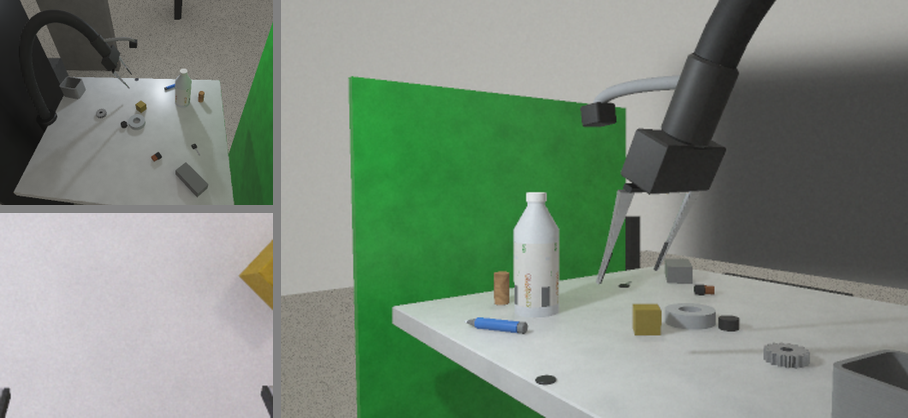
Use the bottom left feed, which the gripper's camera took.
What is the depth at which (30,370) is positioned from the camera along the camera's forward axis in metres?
0.258

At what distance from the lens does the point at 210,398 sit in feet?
0.874

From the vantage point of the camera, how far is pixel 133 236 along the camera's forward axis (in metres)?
0.260

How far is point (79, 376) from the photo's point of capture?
260 millimetres

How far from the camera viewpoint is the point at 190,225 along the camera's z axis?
26.2 cm
